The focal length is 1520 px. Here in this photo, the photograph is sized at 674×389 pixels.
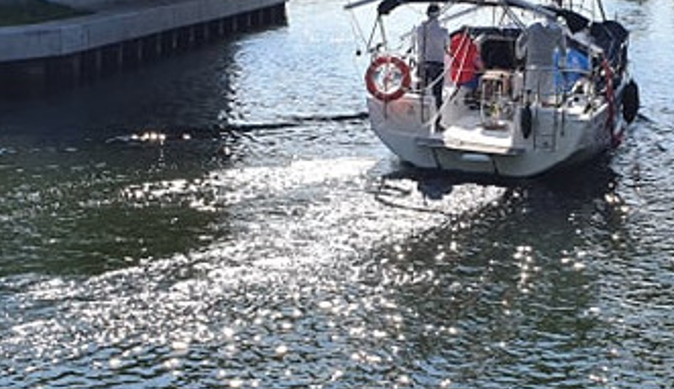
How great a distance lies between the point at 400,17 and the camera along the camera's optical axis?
1787 inches

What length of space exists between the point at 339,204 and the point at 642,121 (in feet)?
32.4

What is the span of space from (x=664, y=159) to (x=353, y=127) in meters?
5.57

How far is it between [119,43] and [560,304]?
741 inches

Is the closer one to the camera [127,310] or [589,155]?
[127,310]

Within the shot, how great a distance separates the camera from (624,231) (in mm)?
20689

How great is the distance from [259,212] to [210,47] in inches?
750

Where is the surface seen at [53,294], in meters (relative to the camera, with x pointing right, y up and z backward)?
(-3.07, -1.08, -16.75)

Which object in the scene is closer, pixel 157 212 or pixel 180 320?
pixel 180 320

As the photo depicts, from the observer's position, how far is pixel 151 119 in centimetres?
2798

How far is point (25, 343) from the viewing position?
49.7 ft

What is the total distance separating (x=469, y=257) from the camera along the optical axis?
19119 millimetres

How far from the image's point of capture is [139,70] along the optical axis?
34.3 metres

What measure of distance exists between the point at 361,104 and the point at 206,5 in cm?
1127

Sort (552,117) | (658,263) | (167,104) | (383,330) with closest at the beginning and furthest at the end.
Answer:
(383,330), (658,263), (552,117), (167,104)

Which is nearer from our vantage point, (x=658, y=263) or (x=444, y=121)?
(x=658, y=263)

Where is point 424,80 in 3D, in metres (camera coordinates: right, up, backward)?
(1.40, 1.83, -24.36)

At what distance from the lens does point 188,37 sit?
38.8m

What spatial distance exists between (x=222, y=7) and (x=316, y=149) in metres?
16.7

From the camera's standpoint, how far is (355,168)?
78.0 feet

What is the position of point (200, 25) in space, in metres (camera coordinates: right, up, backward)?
(-3.53, 4.39, -39.67)

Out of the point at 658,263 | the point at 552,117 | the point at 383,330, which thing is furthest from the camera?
the point at 552,117

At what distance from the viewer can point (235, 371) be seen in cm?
1448
